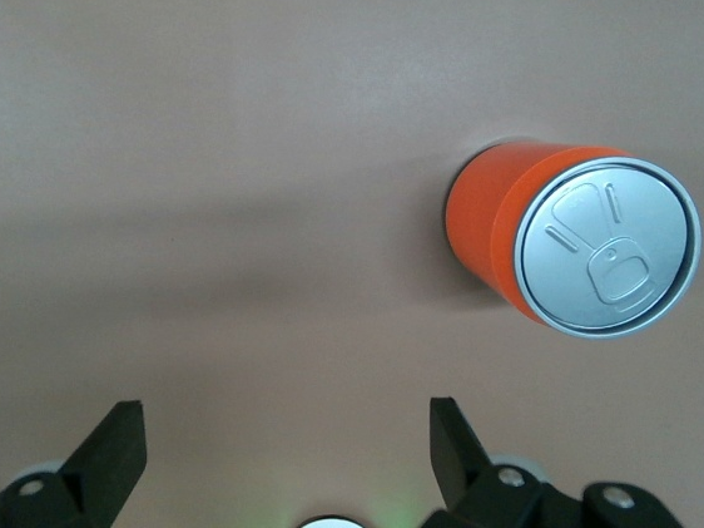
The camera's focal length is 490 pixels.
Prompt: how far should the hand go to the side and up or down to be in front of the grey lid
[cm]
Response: 26.8 to the right, then 1.4 up

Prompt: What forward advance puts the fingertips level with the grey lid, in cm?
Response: 26.3

